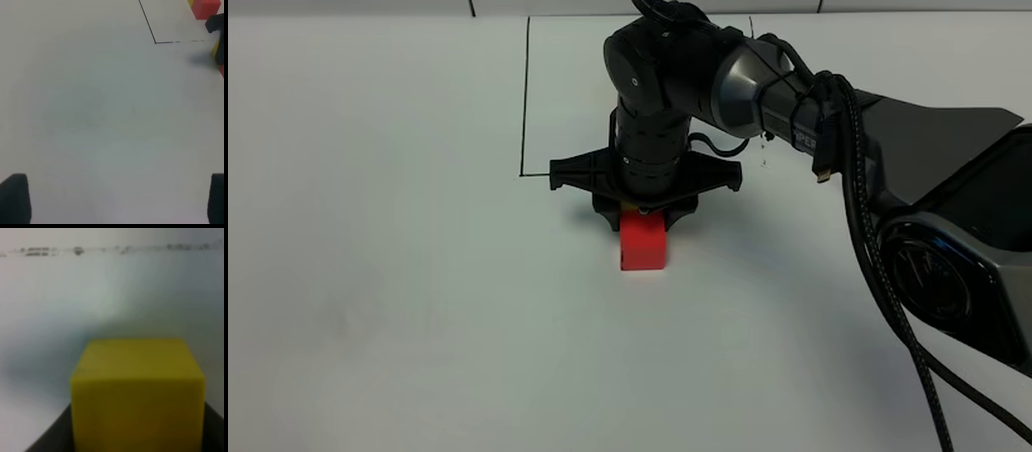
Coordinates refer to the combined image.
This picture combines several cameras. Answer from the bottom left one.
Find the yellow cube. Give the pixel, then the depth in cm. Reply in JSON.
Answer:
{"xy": [136, 396], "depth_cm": 9.1}

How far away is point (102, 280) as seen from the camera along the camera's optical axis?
0.116 m

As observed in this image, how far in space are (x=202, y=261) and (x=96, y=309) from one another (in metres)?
0.046

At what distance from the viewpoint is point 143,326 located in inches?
4.68

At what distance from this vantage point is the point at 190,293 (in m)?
0.113

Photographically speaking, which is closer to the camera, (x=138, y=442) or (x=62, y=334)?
(x=138, y=442)

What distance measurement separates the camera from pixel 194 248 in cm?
10.8

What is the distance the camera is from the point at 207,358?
11.9cm

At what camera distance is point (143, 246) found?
0.361 ft

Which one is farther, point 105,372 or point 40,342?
point 40,342

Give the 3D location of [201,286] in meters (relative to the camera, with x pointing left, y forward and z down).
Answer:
(-0.035, 0.111, -0.021)

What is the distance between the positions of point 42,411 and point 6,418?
43 mm

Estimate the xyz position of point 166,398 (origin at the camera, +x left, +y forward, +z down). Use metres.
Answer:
(-0.017, 0.090, 0.019)

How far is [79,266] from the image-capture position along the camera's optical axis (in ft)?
0.378

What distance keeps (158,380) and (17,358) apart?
70 millimetres

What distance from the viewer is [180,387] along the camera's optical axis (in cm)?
8.9

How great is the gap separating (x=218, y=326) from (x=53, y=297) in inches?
2.71
